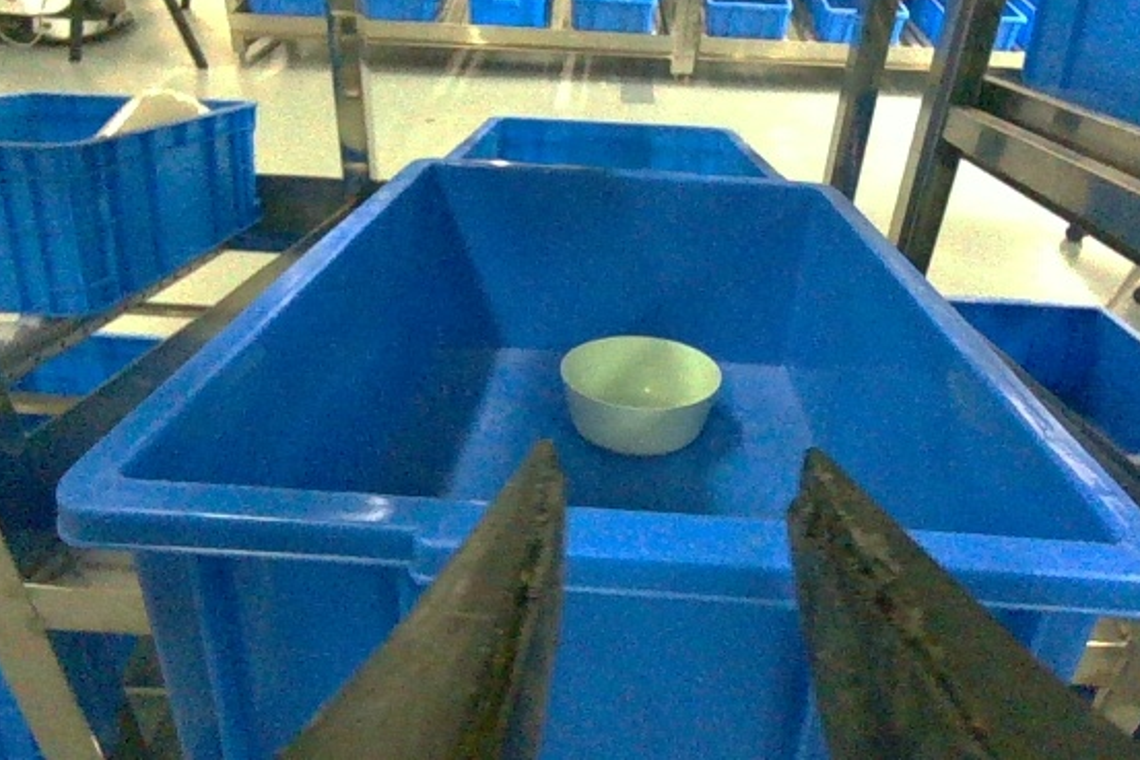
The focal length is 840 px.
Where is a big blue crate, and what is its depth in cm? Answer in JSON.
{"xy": [238, 501], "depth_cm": 24.9}
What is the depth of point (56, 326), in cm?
79.1
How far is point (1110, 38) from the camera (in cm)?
88.8
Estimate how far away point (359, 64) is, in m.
1.013
